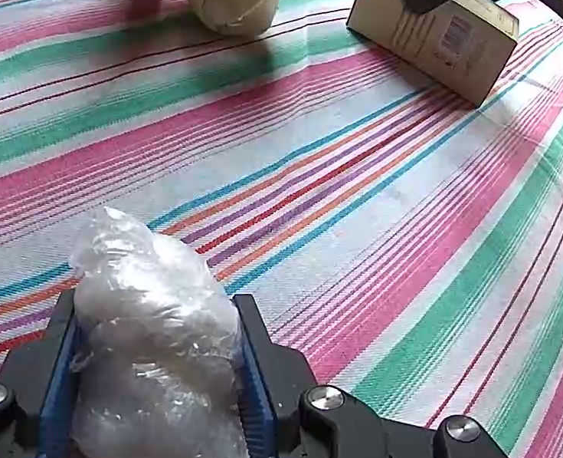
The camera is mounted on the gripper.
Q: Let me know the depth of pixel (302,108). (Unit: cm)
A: 20.2cm
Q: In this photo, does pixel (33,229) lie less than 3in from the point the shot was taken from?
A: no
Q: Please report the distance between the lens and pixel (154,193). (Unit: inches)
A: 5.8in
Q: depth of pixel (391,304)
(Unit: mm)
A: 153mm
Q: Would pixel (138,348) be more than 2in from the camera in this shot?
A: yes
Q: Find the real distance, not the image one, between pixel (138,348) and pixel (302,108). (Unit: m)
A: 0.140m
